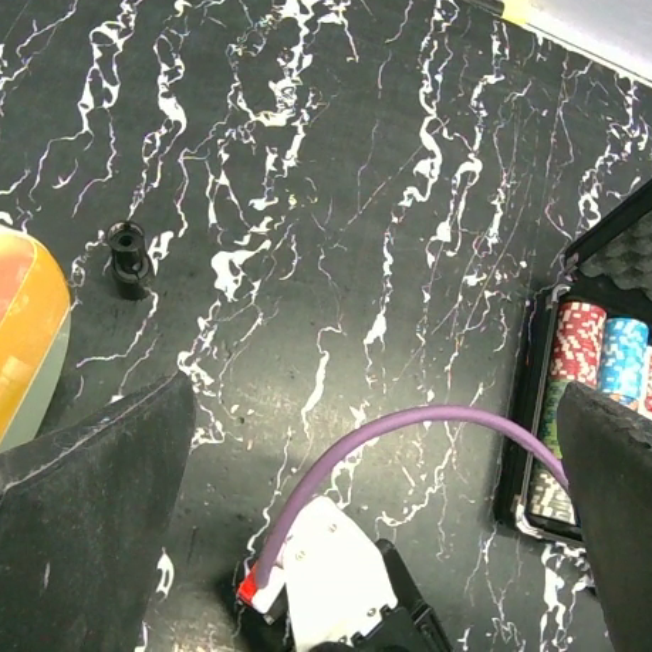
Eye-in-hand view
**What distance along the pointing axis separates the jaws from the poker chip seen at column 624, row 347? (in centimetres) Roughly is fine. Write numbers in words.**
Twenty-three centimetres

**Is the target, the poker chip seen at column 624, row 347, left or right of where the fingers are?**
Right

